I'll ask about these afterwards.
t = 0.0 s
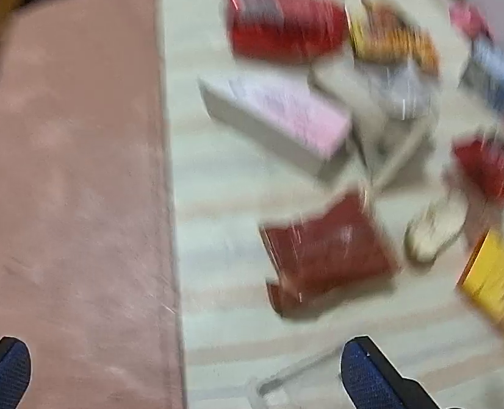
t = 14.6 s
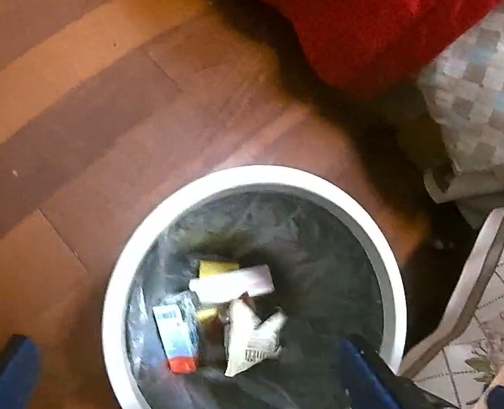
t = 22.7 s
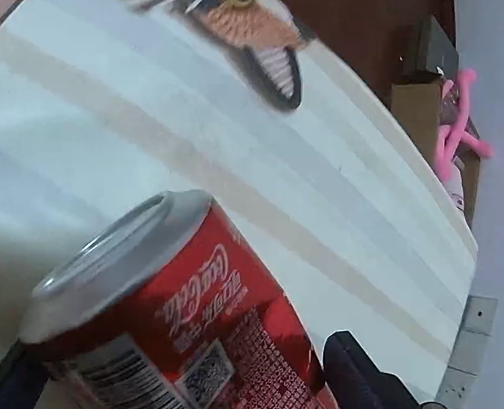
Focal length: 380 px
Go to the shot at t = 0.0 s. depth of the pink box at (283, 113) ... 262 mm
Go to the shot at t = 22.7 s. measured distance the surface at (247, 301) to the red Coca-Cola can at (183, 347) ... 19 mm
